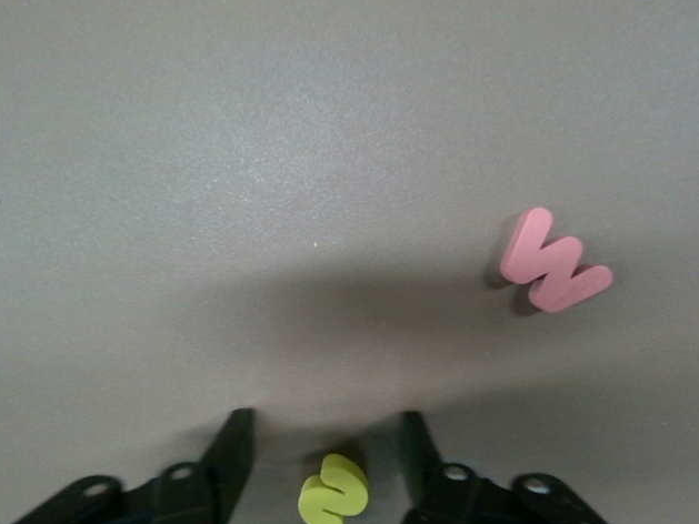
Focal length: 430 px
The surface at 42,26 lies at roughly 5.7 inches from the camera.
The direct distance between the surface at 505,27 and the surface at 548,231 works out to 2.7 inches.
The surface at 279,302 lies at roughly 5.9 inches from the camera.
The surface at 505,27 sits 5.5 inches from the camera.
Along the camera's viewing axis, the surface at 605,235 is 5.7 inches out.
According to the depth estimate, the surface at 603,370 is 5.8 inches from the camera.
